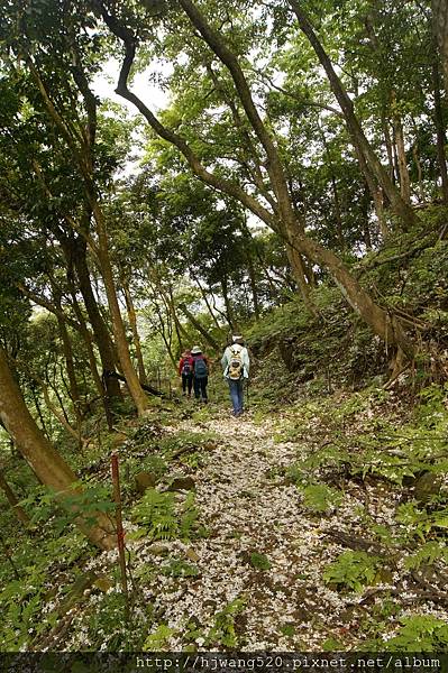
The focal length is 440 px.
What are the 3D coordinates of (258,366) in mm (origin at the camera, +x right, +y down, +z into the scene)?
(1235, 1055, 15734)

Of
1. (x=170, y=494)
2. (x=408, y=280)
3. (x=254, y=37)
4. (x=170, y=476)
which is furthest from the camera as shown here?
(x=254, y=37)

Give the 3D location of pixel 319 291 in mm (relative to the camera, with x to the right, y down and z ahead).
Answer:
(3691, -1759, 17156)

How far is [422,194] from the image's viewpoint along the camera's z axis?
22.4m

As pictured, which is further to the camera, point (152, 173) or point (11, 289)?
point (152, 173)

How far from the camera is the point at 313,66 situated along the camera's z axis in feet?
56.7

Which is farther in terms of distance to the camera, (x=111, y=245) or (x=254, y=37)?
(x=111, y=245)

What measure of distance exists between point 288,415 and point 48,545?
5.34 meters

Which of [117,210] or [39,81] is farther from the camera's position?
[117,210]

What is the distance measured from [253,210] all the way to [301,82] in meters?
13.4

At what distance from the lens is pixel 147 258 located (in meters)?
23.0

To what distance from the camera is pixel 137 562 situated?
460 centimetres

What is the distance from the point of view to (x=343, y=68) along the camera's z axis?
16234mm

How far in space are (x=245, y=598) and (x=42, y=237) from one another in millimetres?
11379

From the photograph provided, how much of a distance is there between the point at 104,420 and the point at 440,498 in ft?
42.8

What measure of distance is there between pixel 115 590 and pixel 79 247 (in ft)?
33.5

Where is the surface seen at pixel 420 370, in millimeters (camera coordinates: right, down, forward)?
(3160, 551, 7133)

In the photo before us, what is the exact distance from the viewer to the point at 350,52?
11.8 meters

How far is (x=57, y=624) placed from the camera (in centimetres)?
420

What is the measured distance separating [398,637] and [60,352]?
1853 centimetres

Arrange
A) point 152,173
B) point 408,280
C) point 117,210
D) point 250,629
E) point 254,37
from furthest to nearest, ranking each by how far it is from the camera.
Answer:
1. point 152,173
2. point 117,210
3. point 254,37
4. point 408,280
5. point 250,629

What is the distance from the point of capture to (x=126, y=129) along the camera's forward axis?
15.2m

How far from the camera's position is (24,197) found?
36.0ft
